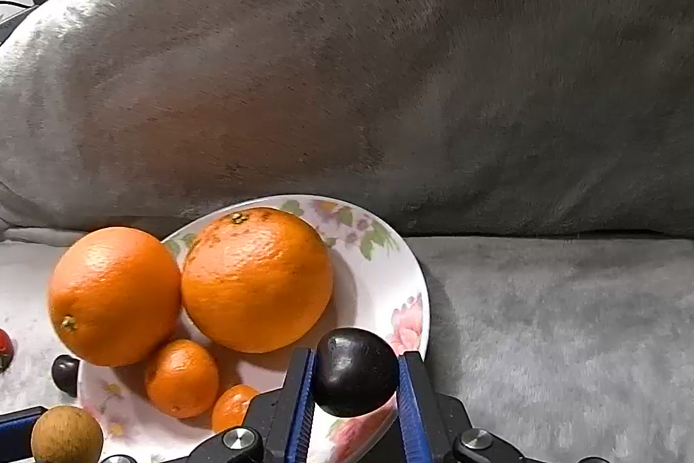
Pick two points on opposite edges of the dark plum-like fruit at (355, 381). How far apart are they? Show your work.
Actual size ≈ 2.7 cm
Endpoints: (355, 328), (355, 417)
Size in pixels = 417 − 328 = 89 px
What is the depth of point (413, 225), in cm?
23.3
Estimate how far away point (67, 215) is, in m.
0.29
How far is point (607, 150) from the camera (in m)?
0.17
